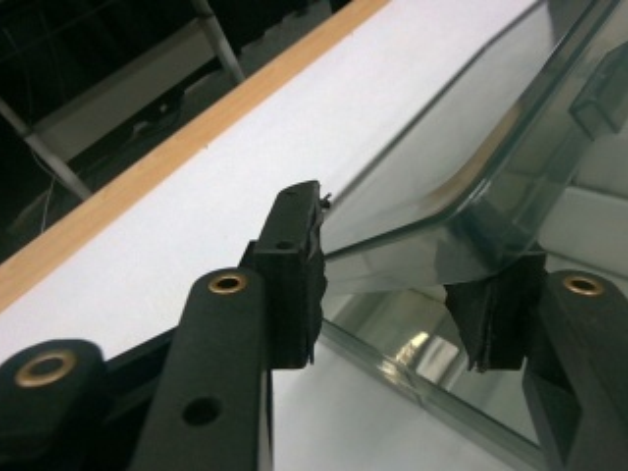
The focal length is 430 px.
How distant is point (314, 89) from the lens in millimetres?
379

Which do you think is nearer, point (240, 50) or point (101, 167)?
point (101, 167)

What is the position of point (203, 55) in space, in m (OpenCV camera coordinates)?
(-0.445, -0.728, 1.759)

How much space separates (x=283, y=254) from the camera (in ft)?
0.25

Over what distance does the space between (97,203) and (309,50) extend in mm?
283

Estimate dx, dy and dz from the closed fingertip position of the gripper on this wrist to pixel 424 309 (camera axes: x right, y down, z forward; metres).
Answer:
(0.031, 0.028, 0.083)

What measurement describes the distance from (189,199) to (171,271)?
0.230ft

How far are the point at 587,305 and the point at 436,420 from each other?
0.380 feet

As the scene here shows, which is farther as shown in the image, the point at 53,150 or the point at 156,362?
the point at 53,150

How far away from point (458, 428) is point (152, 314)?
0.586 feet

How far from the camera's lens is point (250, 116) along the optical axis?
0.38 m

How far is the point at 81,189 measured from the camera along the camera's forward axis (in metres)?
1.53

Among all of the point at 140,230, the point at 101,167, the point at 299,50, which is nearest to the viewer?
the point at 140,230

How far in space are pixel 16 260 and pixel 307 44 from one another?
0.37 metres

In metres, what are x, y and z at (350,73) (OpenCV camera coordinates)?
(0.033, -0.146, 0.380)

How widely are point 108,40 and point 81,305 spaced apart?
5.590ft

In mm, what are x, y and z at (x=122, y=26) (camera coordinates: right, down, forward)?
(-731, -805, 1691)

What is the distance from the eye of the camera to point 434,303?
0.637 feet

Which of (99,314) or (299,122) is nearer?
(99,314)

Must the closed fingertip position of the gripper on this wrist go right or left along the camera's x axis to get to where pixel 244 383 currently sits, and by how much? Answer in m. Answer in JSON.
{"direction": "left", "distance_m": 0.029}

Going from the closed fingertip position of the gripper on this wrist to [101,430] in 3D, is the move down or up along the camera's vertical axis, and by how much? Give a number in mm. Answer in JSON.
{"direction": "down", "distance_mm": 20}

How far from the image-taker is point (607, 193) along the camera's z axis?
20.2 cm

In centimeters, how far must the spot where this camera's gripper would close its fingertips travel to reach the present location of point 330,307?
10.6

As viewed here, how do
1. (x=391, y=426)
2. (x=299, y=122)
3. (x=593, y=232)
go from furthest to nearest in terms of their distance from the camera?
(x=299, y=122) → (x=593, y=232) → (x=391, y=426)

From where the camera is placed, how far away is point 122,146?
2.00 meters

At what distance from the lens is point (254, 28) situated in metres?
2.25

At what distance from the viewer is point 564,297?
0.211 ft
